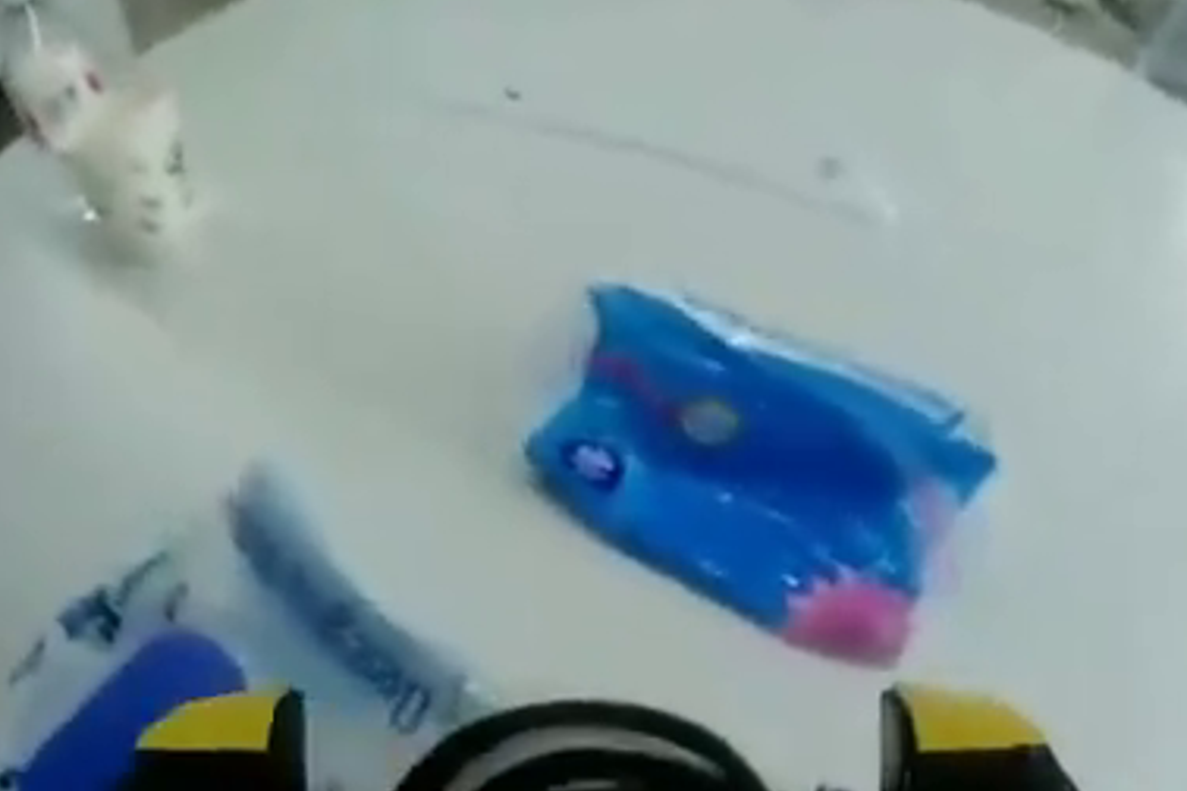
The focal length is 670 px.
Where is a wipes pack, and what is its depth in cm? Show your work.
Position in the image: (796, 481)
Edge pixels: (701, 592), (805, 350)
Size in pixels = √((805 - 701)² + (592 - 350)²) = 263 px
Real size ≈ 8.0 cm
Depth = focal length · real size / size in pixels = 670 · 8.0 / 263 = 20.4 cm
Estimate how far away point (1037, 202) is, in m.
0.328
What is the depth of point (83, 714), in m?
0.152
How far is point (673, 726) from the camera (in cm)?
15.9
